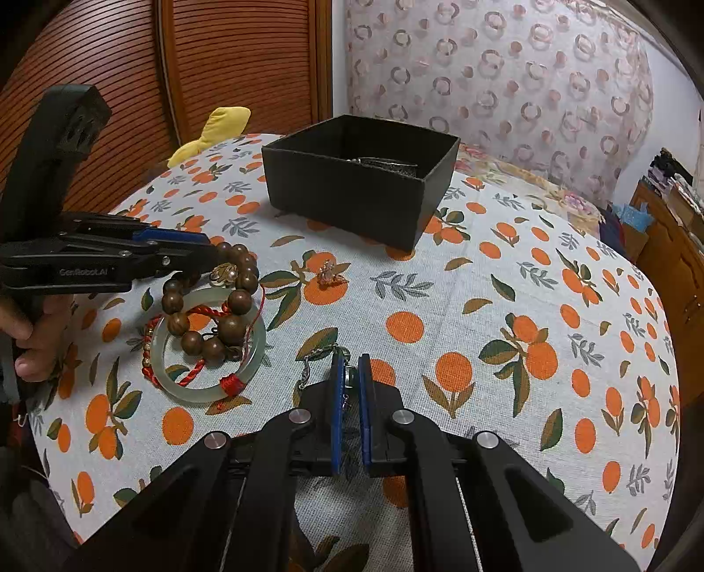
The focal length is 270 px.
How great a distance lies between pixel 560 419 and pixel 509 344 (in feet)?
0.186

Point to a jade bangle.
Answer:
(194, 394)

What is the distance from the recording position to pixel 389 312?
15.2 centimetres

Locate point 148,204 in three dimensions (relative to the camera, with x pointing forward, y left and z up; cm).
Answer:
(25.0, 24.9, 11.3)

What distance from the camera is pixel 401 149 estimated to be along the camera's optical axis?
242 millimetres

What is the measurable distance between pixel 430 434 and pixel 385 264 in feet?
0.407

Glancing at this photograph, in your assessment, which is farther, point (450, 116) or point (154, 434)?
point (450, 116)

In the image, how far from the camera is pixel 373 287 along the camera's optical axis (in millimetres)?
164

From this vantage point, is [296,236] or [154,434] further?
[296,236]

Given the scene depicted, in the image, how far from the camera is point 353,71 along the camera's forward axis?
1.604 m

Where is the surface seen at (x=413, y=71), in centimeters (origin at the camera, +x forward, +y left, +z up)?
(141.5, -45.8, 163.1)

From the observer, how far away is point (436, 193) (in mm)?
189

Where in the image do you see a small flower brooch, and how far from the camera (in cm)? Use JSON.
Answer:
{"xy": [328, 273], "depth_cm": 16.4}

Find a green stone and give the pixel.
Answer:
(350, 377)

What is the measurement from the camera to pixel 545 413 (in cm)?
10.9

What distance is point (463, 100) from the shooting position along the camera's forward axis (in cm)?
140.9

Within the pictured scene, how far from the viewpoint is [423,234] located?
19.9 centimetres

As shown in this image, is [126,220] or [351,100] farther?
[351,100]

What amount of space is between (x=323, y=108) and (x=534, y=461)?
1.568 m

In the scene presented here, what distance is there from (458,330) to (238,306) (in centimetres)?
12.1
